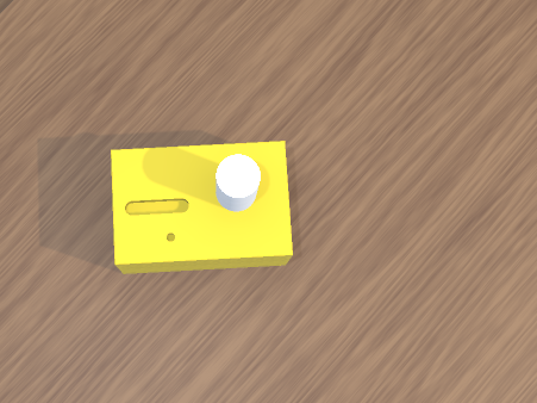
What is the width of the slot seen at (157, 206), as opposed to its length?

approximately 0.9 centimeters

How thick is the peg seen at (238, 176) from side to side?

approximately 2.5 centimeters

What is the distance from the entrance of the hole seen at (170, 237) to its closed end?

approximately 0.5 centimeters

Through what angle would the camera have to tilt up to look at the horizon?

approximately 79 deg

